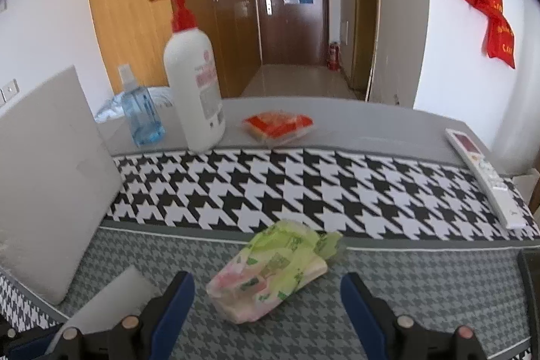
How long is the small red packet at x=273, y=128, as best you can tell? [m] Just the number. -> 0.074
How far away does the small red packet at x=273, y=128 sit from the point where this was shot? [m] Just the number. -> 0.251
